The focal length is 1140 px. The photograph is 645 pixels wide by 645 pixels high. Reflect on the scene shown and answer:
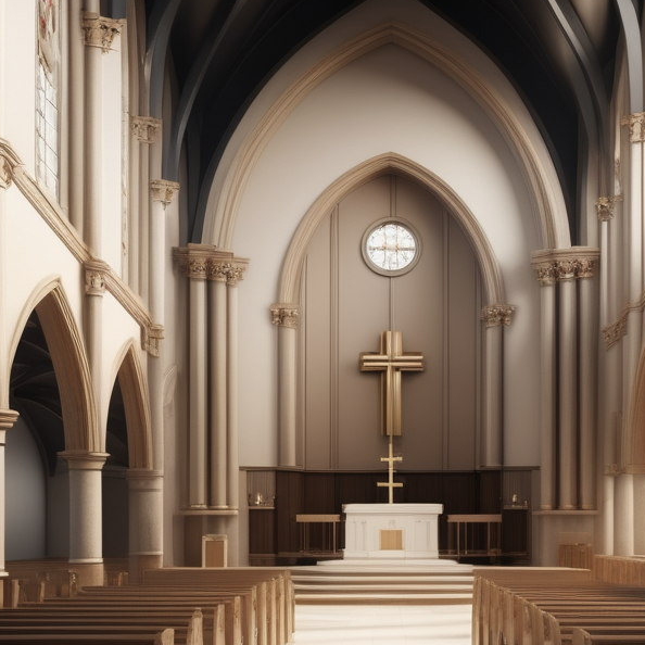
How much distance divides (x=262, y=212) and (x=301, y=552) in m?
7.90

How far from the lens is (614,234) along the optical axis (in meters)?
23.1

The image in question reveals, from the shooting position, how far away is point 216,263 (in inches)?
1004

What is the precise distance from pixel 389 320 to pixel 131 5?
34.6 feet

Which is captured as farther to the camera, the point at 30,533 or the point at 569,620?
the point at 30,533

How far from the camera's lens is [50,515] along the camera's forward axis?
28.9 m

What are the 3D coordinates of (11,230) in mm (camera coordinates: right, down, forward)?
(-3398, -997, 12812)

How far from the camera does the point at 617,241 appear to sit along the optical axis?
893 inches

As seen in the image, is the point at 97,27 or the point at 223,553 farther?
the point at 223,553

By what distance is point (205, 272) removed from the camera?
2544 cm

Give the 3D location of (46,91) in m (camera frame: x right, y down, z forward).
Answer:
(-3.75, -3.13, 15.97)

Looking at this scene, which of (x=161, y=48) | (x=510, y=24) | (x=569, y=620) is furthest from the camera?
(x=510, y=24)

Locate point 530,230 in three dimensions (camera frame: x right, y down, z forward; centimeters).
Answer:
(483, -213, 2630)

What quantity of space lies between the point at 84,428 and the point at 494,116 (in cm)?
1390

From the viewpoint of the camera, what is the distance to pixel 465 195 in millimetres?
26486

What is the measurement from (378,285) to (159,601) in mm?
18373

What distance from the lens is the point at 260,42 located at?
25.5 meters

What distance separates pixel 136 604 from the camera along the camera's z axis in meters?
9.81

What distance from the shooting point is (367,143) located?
26791 millimetres

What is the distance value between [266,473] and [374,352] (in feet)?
13.5

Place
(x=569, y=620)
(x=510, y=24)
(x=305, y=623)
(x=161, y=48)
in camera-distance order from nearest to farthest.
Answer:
(x=569, y=620) → (x=305, y=623) → (x=161, y=48) → (x=510, y=24)

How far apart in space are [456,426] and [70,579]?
15.4 metres

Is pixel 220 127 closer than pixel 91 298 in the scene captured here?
No
